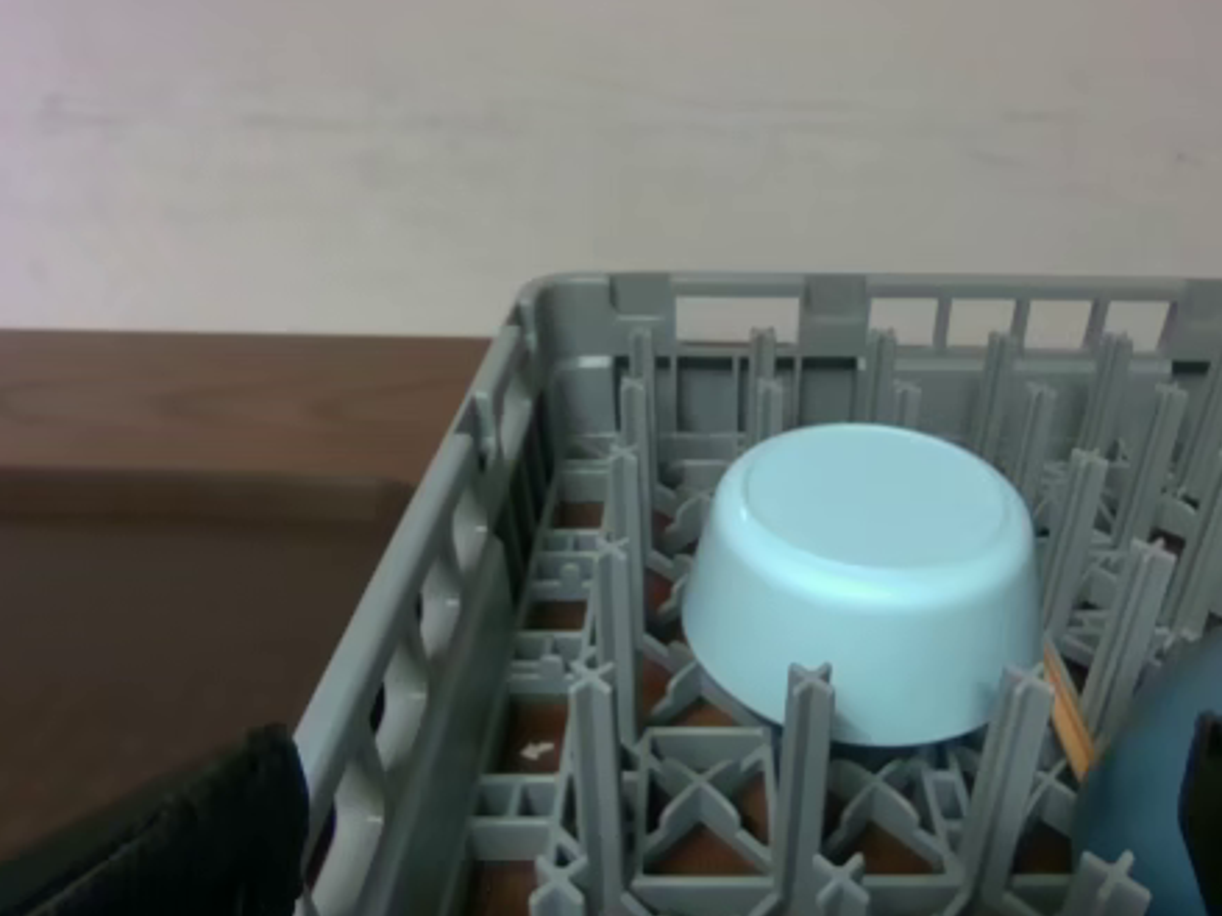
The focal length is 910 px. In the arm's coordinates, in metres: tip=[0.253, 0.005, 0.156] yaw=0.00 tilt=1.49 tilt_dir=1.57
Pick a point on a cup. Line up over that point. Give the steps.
Cup: at (872, 583)
Where the gripper would land: below the picture
Error right in the picture ≈ 0.039 m
Error up in the picture ≈ 0.131 m
Picture right, in the arm's axes = (cos(yaw), sin(yaw)) = (cos(0.00), sin(0.00)) = (1.000, 0.000)
Picture up, in the arm's axes = (-sin(yaw), cos(yaw)) = (0.000, 1.000)
Move = error right × picture right + error up × picture up = 0.039 × (1.000, 0.000) + 0.131 × (0.000, 1.000) = (0.039, 0.131) m
New position = tip + move = (0.253, 0.005) + (0.039, 0.131) = (0.292, 0.136) m
Distance to move = √(0.039² + 0.131²) = 0.137 m
Already lined up (within 0.02 m)? 0.137 ≥ 0.02, so no
